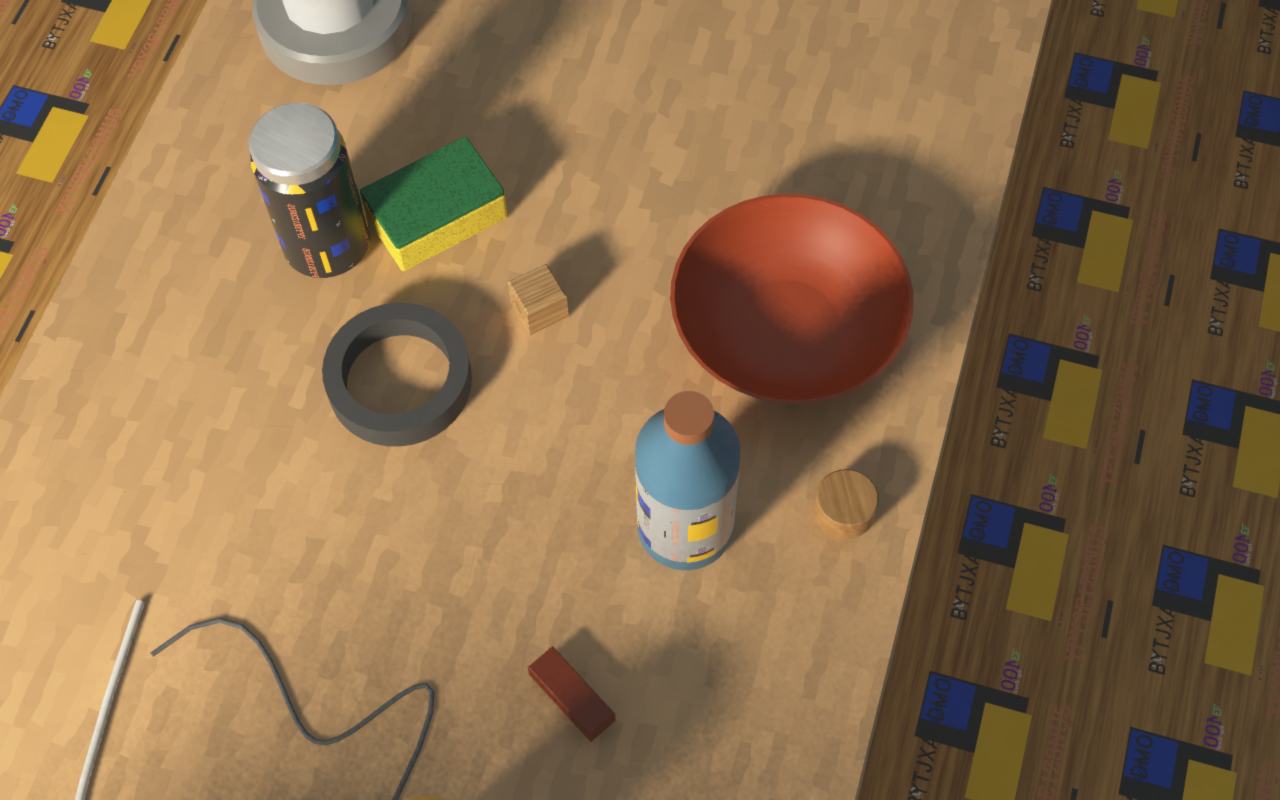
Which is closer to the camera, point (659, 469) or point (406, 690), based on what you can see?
point (659, 469)

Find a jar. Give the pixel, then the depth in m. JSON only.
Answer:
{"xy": [309, 189], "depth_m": 1.182}

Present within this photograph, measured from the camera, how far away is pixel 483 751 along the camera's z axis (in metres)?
1.124

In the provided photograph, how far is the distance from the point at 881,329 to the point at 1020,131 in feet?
0.734

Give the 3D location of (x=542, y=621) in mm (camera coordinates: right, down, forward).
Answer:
(-65, 148, 1163)

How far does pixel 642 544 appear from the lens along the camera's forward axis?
3.891ft

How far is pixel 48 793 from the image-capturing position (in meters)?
1.114

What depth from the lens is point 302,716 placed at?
1136mm

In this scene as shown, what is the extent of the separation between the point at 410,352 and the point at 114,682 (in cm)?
30.6

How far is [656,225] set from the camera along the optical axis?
1.305 m

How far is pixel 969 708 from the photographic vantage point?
1.758 metres

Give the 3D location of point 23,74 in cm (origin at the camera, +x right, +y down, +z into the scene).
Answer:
(-75.6, -39.9, 213.4)

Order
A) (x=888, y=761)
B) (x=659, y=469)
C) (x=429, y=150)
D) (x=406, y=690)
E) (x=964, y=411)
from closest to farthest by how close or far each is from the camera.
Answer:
(x=659, y=469), (x=406, y=690), (x=429, y=150), (x=888, y=761), (x=964, y=411)

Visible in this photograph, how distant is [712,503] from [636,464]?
53 millimetres

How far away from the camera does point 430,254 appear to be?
128.8cm

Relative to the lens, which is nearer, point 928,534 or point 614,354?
point 614,354

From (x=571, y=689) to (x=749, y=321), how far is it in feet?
1.005

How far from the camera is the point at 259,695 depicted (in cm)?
114.2
